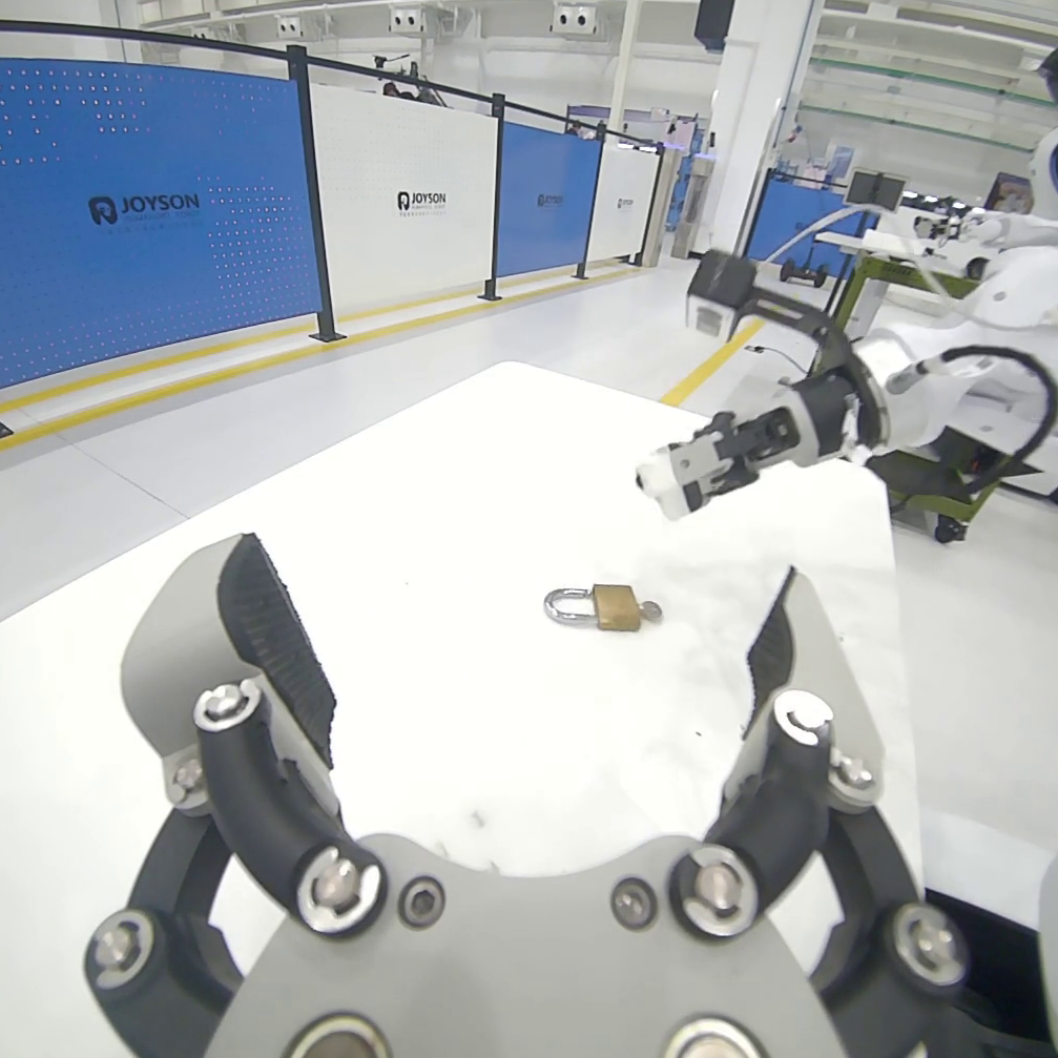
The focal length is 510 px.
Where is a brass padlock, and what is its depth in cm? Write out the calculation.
Pixel: (617, 608)
Edge pixels: (544, 604), (661, 610)
Apparent size = √((661 - 544)² + (610 - 604)²) = 117 px
True size ≈ 9.6 cm
Distance = focal length × true size / apparent size = 510 × 9.6 / 117 = 41.8 cm
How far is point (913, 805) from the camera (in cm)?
30.4
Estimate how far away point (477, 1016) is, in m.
0.05
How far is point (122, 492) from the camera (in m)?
1.41
